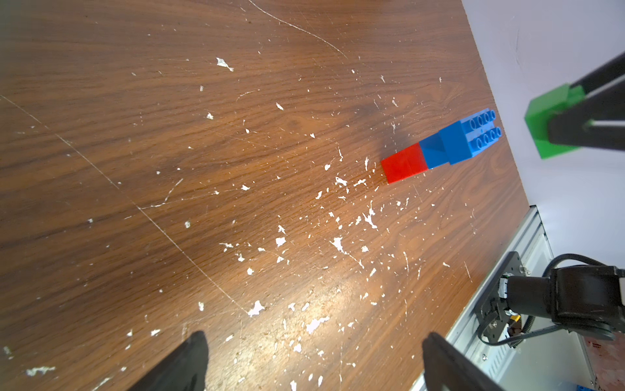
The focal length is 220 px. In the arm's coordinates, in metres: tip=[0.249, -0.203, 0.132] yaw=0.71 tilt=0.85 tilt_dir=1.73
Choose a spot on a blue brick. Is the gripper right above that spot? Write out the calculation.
Blue brick: pixel (433, 147)
Going straight down, the gripper lands at: (246, 293)
Error right in the picture ≈ 0.175 m
Error up in the picture ≈ 0.138 m
Picture right, in the arm's axes = (cos(yaw), sin(yaw)) = (cos(0.71), sin(0.71)) = (0.758, 0.652)
Picture up, in the arm's axes = (-sin(yaw), cos(yaw)) = (-0.652, 0.758)
Move = error right × picture right + error up × picture up = 0.175 × (0.758, 0.652) + 0.138 × (-0.652, 0.758) = (0.043, 0.219) m
Target = tip + move = (0.249, -0.203) + (0.043, 0.219) = (0.292, 0.016) m
Distance to move = √(0.043² + 0.219²) = 0.223 m
Lined up (within 0.02 m)? 0.223 ≥ 0.02, so no
